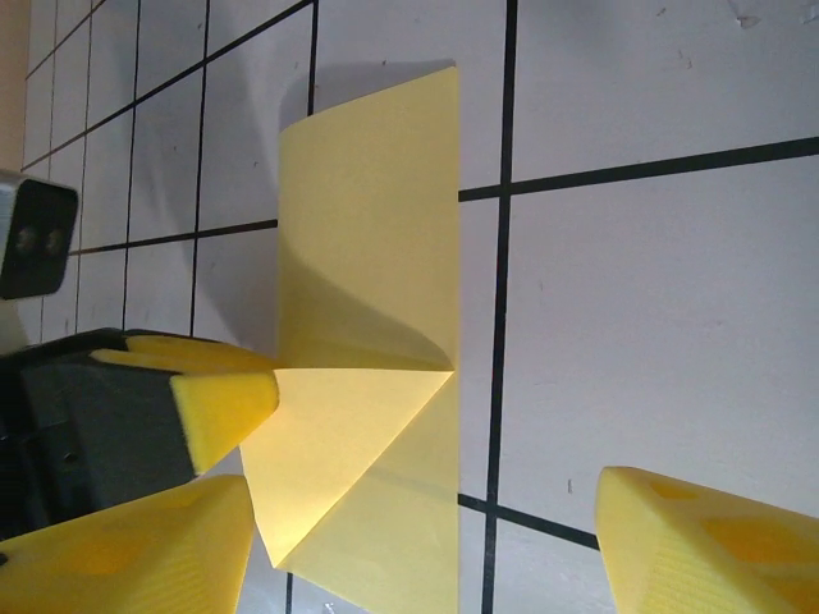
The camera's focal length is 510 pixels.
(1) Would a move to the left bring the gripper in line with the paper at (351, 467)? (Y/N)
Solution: Y
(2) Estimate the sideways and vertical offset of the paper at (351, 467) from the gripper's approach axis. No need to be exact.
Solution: The sideways and vertical offset from the gripper's axis to the paper at (351, 467) is 2 cm to the left and 7 cm down.
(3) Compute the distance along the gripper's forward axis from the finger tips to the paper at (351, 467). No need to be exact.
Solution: Depth-wise, along the approach, the paper at (351, 467) lies in front of the fingers by 8 cm.
